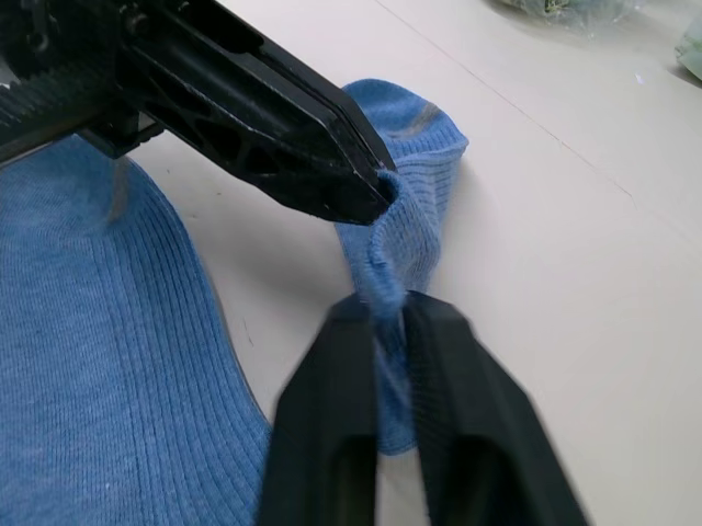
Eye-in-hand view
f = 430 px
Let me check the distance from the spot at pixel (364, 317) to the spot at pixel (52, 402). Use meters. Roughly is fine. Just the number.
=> 0.11
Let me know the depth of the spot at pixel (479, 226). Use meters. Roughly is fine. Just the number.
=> 0.21
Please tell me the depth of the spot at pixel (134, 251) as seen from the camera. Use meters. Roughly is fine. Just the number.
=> 0.16
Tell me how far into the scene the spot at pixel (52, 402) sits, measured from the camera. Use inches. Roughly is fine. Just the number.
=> 5
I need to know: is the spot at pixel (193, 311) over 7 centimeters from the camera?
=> yes
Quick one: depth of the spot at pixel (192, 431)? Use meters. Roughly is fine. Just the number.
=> 0.13
